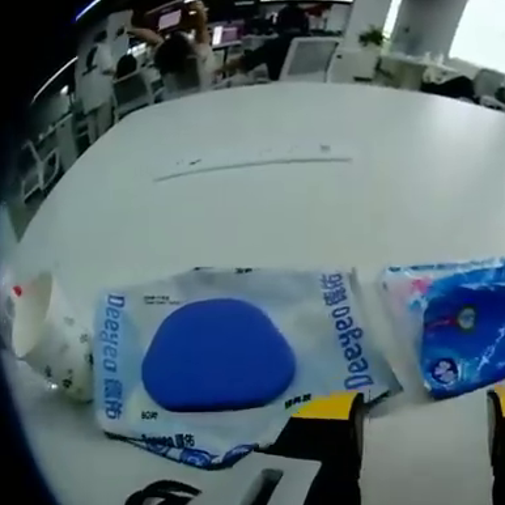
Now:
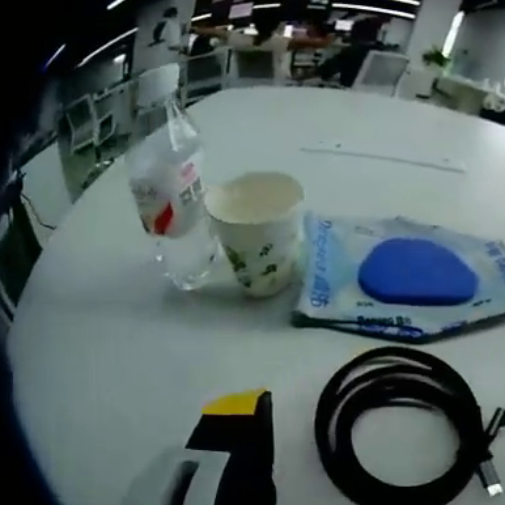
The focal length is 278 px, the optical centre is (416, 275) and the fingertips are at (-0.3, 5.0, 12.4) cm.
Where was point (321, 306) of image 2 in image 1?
[115, 418]
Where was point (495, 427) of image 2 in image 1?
out of view
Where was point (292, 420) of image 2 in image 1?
out of view
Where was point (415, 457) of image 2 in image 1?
out of view
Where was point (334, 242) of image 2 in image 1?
[126, 326]
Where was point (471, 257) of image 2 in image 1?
[294, 314]
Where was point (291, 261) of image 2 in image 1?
[80, 368]
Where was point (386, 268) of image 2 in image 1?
[171, 359]
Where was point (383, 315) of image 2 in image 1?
[164, 433]
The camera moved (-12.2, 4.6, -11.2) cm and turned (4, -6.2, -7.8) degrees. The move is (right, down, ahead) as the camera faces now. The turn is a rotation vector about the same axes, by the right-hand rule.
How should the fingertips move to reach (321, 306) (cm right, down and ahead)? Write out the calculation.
Match in image 1: (115, 418)
Lens distortion: too large to triangulate
Depth ≈ 20.1 cm
Right of the camera ≈ -7.2 cm
Down from the camera ≈ 2.4 cm
Offset = (right, down, depth) − fingertips = (-7.2, 2.4, 20.1) − (-0.3, 5.0, 12.4) = (-6.9, -2.6, 7.7) cm
Between the fingers? no
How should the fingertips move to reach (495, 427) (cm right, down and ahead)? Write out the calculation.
Match in image 1: out of view, so can't triangulate
Depth ≈ 16.4 cm
Right of the camera ≈ 5.4 cm
Down from the camera ≈ 10.3 cm
Offset = (right, down, depth) − fingertips = (5.4, 10.3, 16.4) − (-0.3, 5.0, 12.4) = (5.7, 5.3, 4.0) cm
Between the fingers? no
